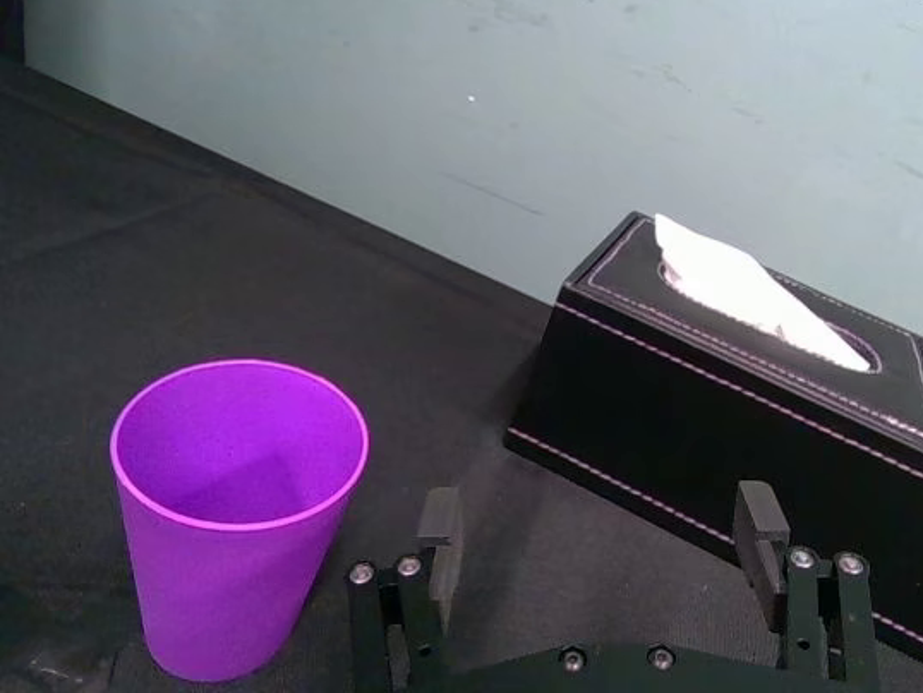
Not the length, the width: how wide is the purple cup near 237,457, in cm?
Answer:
around 5.5 centimeters
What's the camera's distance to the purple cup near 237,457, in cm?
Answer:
around 21.8 centimeters
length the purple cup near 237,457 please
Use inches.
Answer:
around 3.6 inches
